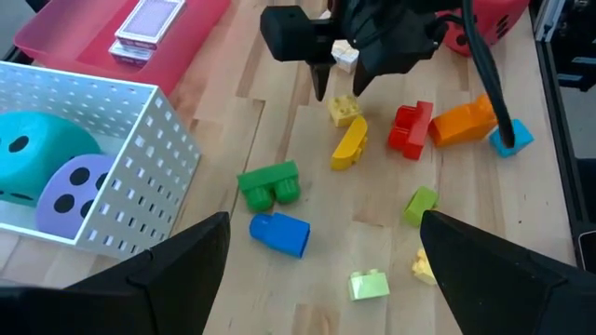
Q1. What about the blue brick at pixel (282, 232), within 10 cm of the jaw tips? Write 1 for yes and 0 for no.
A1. 0

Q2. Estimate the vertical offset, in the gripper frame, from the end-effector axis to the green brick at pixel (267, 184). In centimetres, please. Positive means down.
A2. 7

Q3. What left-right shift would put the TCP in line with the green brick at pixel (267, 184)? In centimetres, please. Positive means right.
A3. -5

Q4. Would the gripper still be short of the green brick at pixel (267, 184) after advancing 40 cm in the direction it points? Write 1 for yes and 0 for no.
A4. 0

